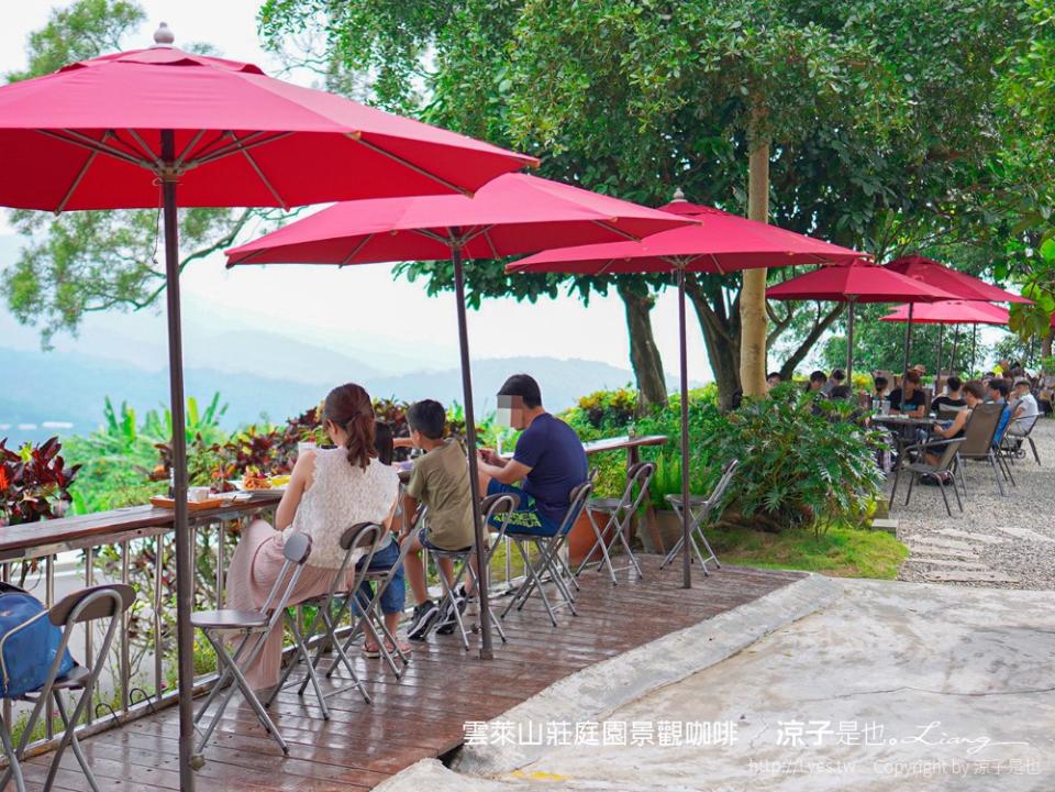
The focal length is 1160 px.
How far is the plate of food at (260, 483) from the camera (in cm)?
534.8
